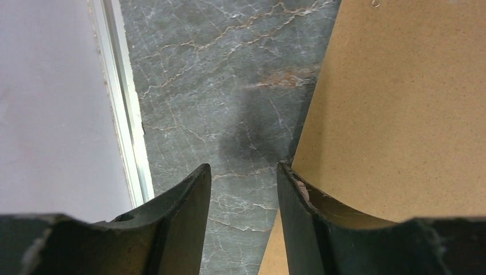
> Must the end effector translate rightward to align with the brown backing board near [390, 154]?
Yes.
